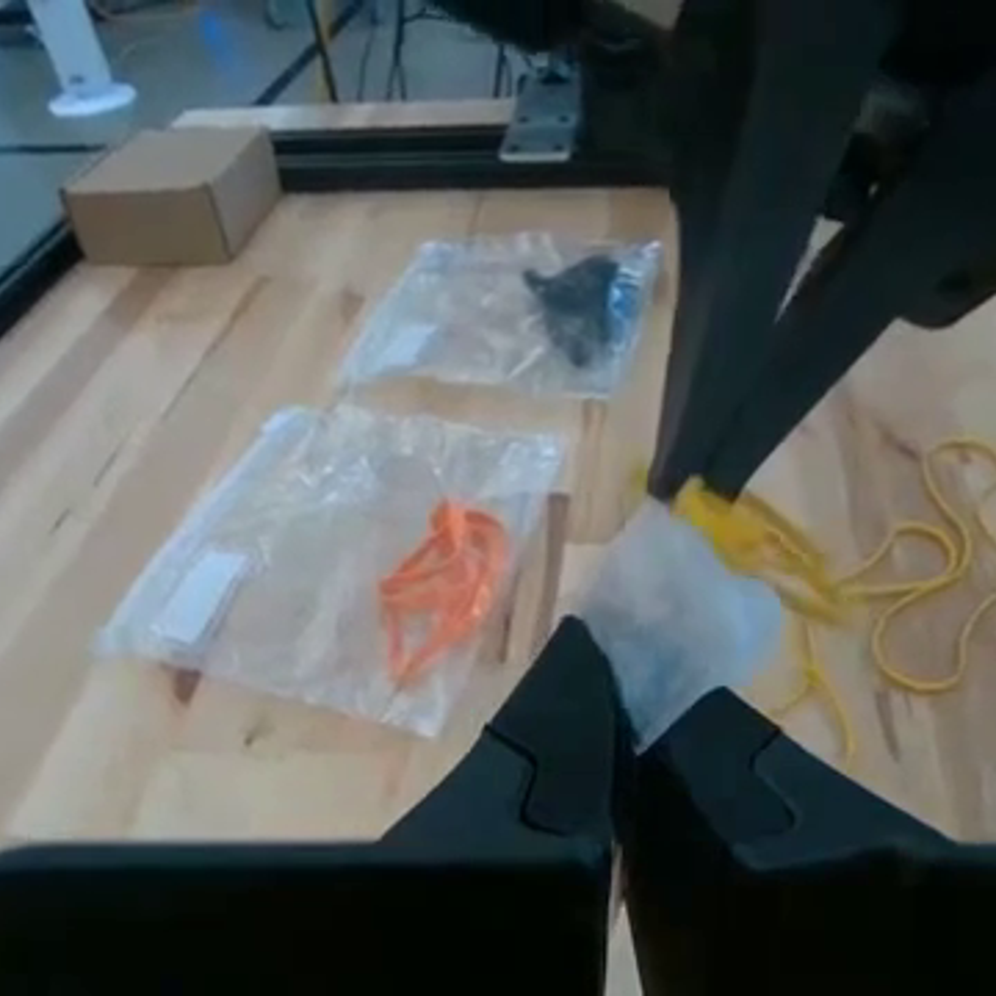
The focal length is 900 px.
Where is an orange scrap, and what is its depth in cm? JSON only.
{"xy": [438, 585], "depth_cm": 36.2}
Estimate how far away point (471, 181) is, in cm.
64.0
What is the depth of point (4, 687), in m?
0.344
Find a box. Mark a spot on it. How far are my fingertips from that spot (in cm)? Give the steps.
Where the fingertips would meet: pixel (605, 663), depth ~ 11.0 cm
Box: pixel (167, 203), depth ~ 56.5 cm
Forward = object depth - fingertip depth = 56.5 - 11.0 = 45.5 cm
Right of the fingertips ~ -23.5 cm
Down from the fingertips ~ -21.1 cm
Distance = sqrt(forward**2 + right**2 + down**2) = sqrt(45.5**2 + (-23.5)**2 + (-21.1)**2) = 55.4 cm
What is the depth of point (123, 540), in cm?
40.0
